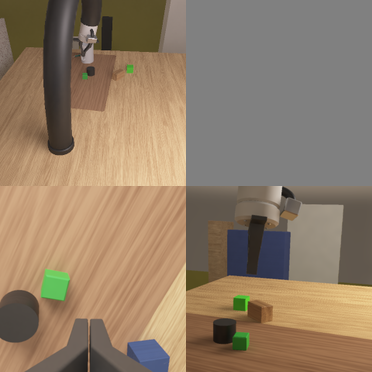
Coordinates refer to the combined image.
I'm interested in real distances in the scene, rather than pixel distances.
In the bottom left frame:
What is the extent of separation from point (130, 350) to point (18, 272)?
6.36 inches

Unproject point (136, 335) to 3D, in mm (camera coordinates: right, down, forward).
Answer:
(54, 72, 274)

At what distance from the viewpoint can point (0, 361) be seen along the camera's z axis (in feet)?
0.798

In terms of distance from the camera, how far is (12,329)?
19.9 centimetres

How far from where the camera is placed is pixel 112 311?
255 mm

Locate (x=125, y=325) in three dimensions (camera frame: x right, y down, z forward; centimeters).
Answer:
(3.9, 5.7, 26.6)

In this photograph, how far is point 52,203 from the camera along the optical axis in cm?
20.4

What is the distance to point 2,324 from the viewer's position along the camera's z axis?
0.195m

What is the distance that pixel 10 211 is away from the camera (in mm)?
198

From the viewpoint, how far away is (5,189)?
0.191 meters

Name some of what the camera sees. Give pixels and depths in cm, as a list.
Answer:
- cube (54, 285): 20.5 cm
- cylinder (16, 317): 19.6 cm

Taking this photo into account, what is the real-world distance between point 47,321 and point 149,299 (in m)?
0.124

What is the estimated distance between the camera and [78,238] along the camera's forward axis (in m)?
0.220
